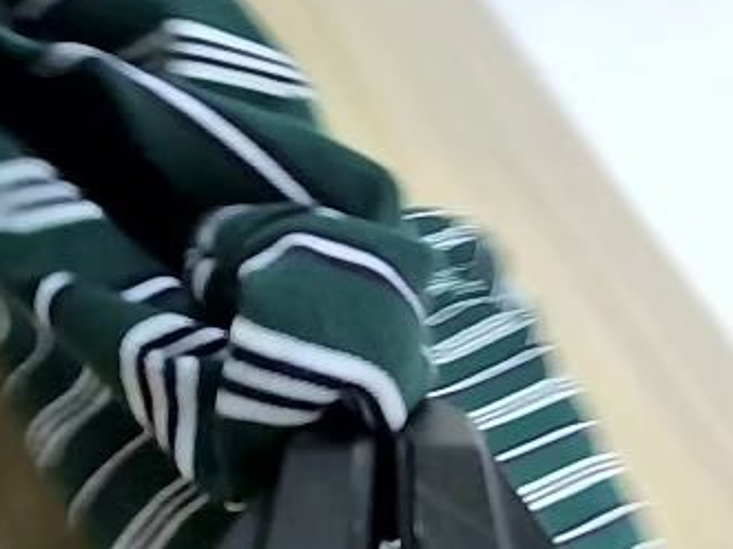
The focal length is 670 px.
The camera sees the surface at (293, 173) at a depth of 12.8 centimetres.
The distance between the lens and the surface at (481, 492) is 6.9 centimetres.
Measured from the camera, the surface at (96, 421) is 13.9 centimetres away.
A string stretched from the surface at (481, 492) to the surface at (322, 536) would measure 1.8 centimetres.
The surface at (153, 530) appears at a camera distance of 12.6 centimetres.
